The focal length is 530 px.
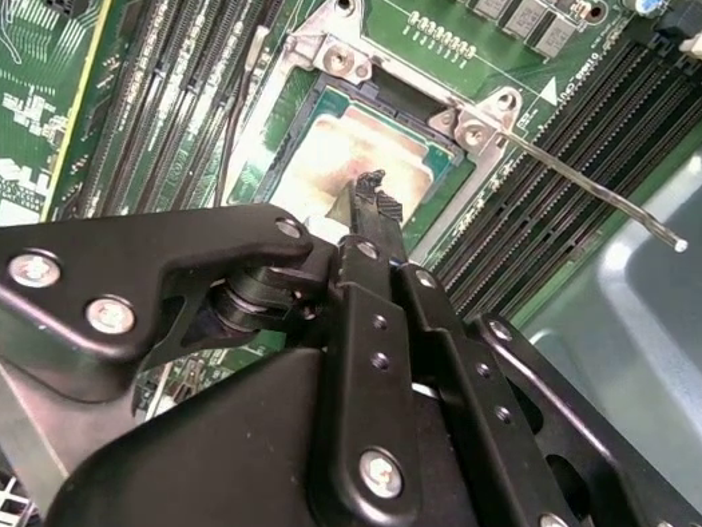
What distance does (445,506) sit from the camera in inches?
2.96

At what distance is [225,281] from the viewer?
110 mm

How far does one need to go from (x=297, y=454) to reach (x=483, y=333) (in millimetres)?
66

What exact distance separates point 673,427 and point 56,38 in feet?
0.664

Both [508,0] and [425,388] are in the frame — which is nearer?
[425,388]

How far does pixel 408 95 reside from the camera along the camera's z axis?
0.516 feet

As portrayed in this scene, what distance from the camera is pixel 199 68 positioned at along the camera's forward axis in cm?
15.0

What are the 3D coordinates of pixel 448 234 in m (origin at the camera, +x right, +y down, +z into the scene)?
(0.034, -0.010, 0.185)

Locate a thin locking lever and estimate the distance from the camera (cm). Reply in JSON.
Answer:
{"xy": [595, 193], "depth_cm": 17.3}

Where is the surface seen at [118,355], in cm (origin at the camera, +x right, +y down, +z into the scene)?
(-2.9, 1.2, 6.5)

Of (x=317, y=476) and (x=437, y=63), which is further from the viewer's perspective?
(x=437, y=63)

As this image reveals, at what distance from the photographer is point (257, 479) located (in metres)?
0.064

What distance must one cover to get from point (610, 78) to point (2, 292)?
6.18 inches

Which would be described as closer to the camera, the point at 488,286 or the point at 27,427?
the point at 27,427

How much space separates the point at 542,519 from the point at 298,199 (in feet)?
0.390

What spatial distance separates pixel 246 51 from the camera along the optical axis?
0.485 ft

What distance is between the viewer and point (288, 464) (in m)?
0.068

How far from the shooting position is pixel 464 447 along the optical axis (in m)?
0.085
